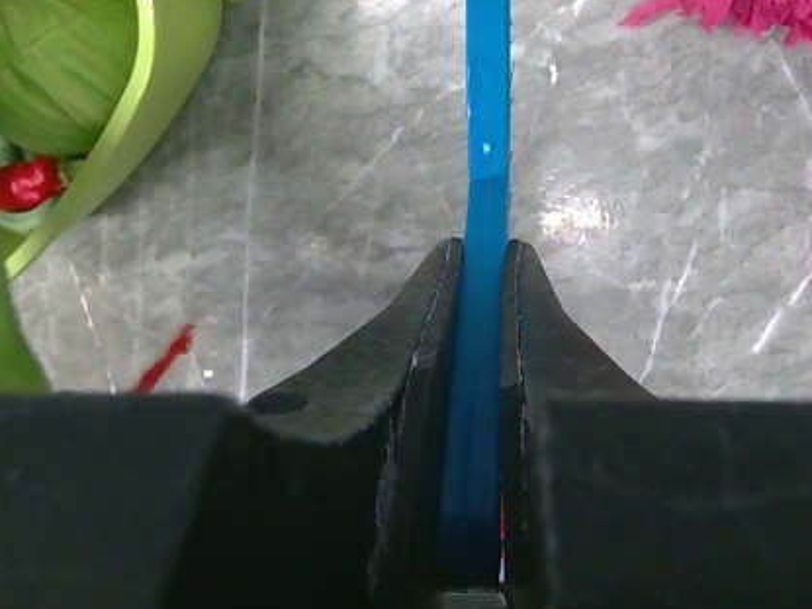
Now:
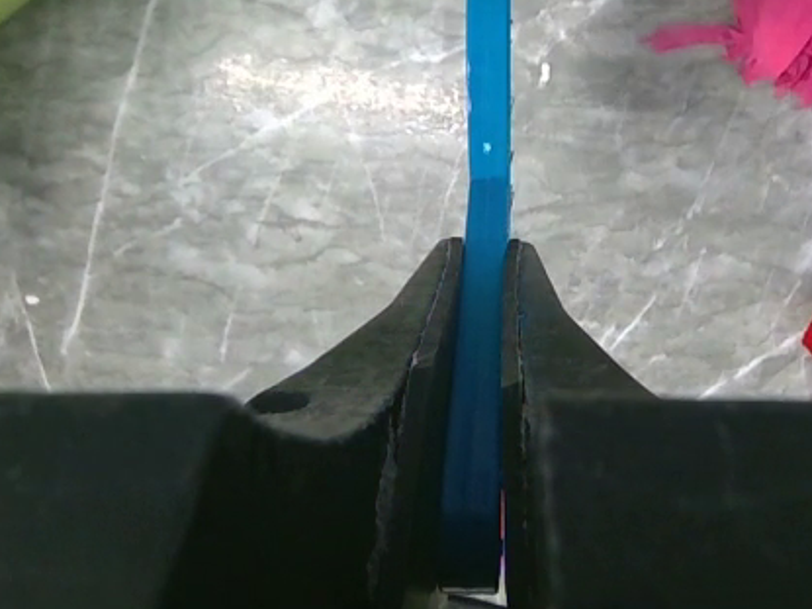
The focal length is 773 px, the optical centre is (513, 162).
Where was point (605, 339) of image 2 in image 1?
[665, 296]
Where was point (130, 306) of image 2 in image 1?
[281, 360]
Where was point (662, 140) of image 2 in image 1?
[660, 101]
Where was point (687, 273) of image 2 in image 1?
[717, 214]
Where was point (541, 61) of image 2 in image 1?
[548, 64]
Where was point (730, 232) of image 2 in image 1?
[742, 167]
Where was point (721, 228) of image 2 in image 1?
[732, 165]
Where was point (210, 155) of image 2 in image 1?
[319, 212]
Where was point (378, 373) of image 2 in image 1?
on the gripper
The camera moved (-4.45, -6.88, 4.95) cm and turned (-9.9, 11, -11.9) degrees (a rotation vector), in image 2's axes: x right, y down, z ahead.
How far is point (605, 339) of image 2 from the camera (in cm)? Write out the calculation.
Same point in image 1: (665, 296)
Lens distortion: small
Corrected for the turn = (665, 296) rotated by (9.9, -11, 11.9) degrees = (498, 173)
Disparity in y = 173 - 339 = -166 px
Pixels from centre = 173 - 162 = 11 px
Depth = (focal length × move down - pixels from centre × move ahead) / disparity = (773 × (-6.88) - 11 × 4.95) / (-166) = (-5318.24 - 54.45) / (-166) = -5372.69 / (-166) = 32.4 cm
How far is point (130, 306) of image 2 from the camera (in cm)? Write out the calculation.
Same point in image 1: (281, 360)
Lens distortion: small
Corrected for the turn = (281, 360) rotated by (9.9, -11, 11.9) degrees = (91, 163)
Disparity in y = 163 - 306 = -143 px
Pixels from centre = 163 - 162 = 1 px
Depth = (focal length × move down - pixels from centre × move ahead) / disparity = (773 × (-6.88) - 1 × 4.95) / (-143) = (-5318.24 - 4.95) / (-143) = -5323.19 / (-143) = 37.2 cm
